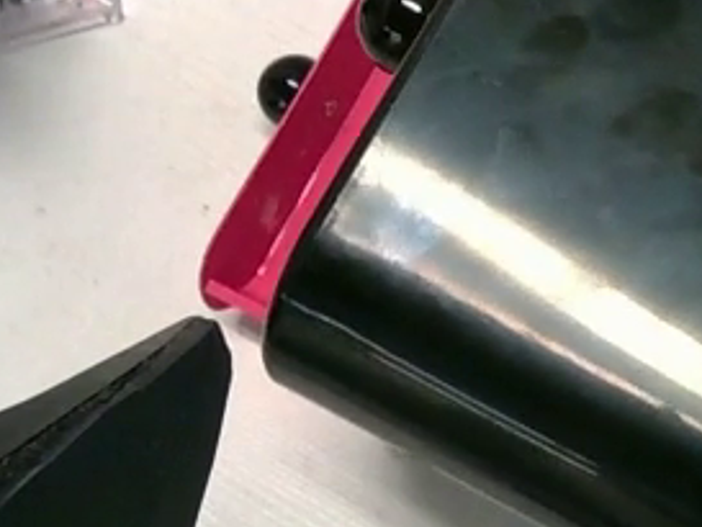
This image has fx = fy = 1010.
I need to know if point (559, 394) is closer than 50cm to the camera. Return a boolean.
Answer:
True
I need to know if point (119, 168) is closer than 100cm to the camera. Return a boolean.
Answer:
True
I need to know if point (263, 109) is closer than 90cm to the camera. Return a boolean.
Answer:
True
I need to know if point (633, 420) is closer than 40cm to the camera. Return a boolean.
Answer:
True
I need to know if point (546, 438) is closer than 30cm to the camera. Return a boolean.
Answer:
True
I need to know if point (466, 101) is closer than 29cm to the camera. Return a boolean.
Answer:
True
